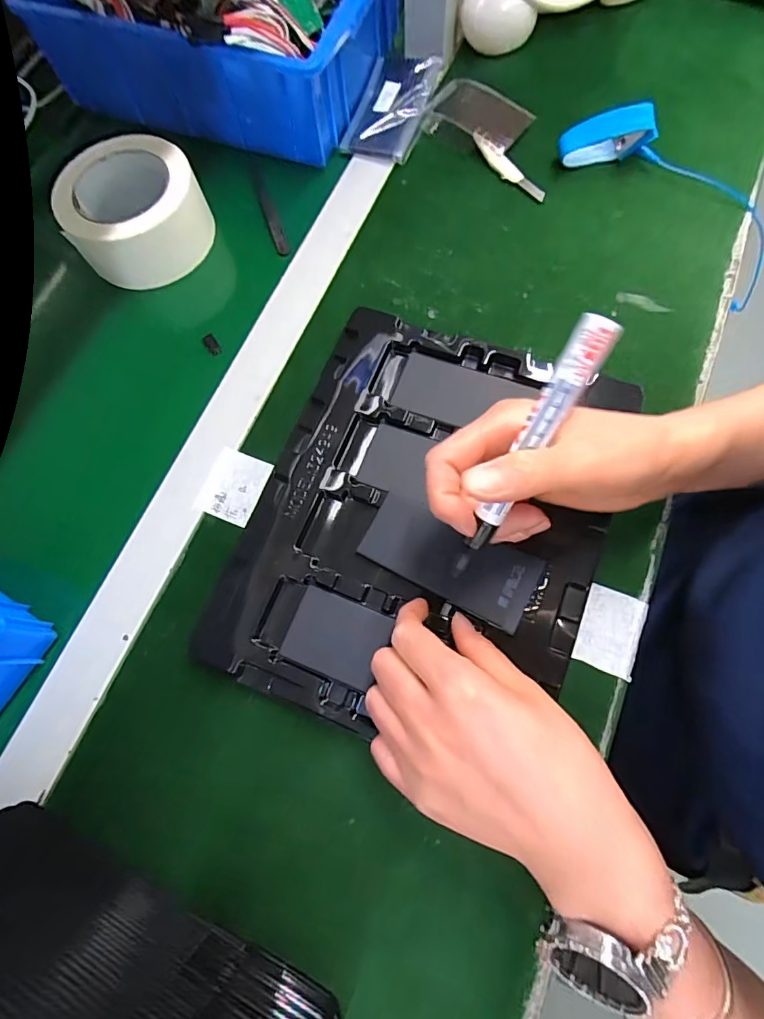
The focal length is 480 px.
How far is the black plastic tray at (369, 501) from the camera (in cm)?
31.7
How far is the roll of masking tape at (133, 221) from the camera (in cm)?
40.0
